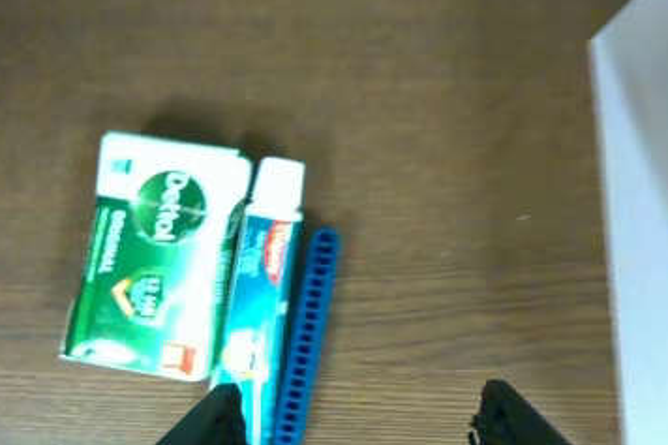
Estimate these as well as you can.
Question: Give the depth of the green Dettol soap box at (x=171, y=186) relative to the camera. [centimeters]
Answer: about 22.7 centimeters

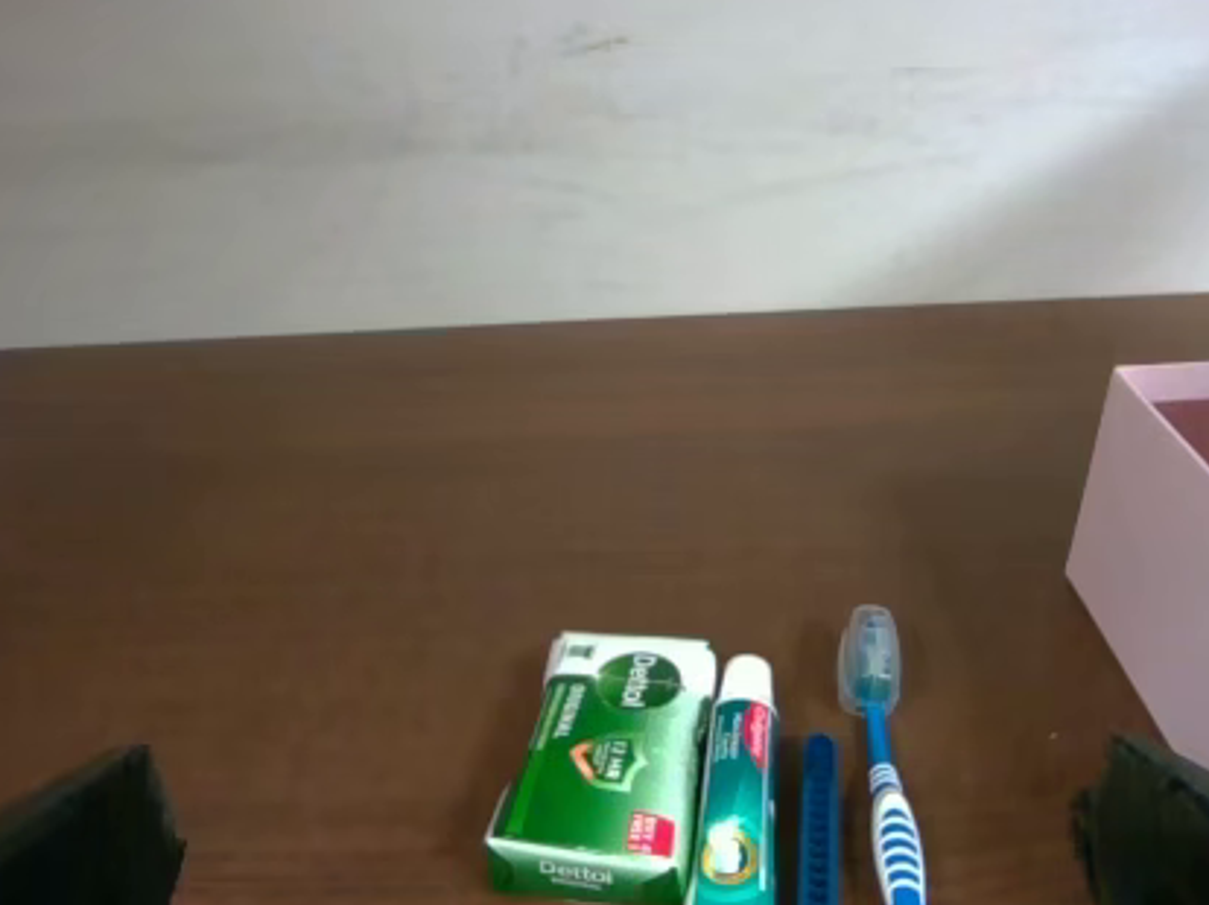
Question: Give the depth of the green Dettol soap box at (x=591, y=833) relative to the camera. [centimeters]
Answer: about 26.1 centimeters

